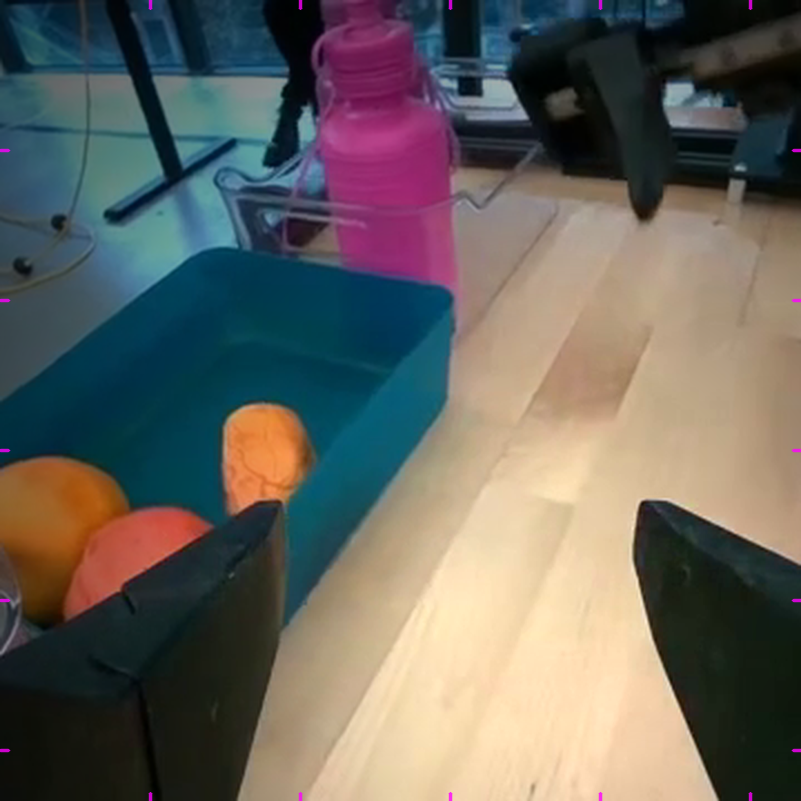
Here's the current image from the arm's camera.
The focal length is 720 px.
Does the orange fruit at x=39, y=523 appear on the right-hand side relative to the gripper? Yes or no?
No.
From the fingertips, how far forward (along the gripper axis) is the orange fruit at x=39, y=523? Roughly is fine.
About 0.16 meters.
